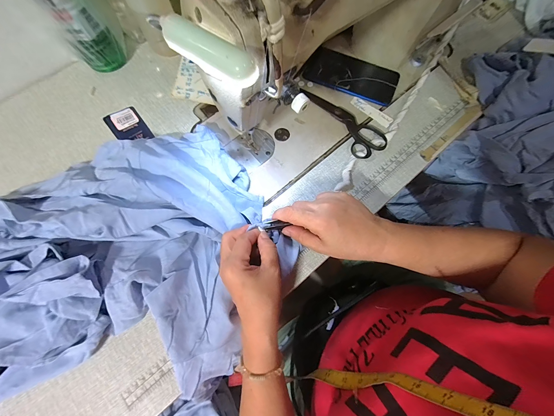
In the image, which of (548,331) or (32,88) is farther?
(32,88)

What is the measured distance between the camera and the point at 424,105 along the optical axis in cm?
42.5

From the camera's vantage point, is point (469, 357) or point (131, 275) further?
point (131, 275)

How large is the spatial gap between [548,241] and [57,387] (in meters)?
0.612

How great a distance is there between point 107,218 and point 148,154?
0.095m

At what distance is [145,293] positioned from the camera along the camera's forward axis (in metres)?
0.295

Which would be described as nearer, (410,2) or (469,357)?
(469,357)

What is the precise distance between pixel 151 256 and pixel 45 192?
0.545 ft

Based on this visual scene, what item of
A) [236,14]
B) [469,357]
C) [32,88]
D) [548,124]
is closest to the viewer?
[236,14]

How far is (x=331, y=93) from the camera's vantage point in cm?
42.2

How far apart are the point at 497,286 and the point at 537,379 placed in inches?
6.53

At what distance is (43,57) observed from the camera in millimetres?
411

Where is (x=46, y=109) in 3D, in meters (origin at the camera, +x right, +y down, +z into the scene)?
(-0.381, -0.164, 0.410)

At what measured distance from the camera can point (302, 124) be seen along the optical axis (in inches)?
15.97

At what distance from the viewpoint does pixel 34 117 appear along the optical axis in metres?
0.405

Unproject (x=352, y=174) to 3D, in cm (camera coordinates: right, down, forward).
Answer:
(11.6, -5.2, 37.9)

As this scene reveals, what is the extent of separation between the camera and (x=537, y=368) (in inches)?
7.07

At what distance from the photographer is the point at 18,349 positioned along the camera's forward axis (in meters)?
0.293

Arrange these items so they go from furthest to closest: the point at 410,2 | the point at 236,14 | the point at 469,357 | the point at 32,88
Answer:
1. the point at 32,88
2. the point at 410,2
3. the point at 469,357
4. the point at 236,14

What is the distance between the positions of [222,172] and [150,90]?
0.216 m

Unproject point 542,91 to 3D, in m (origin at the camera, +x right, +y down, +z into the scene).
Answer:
(0.406, -0.178, 0.377)

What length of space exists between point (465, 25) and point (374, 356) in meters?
0.598

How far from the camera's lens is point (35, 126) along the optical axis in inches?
15.72
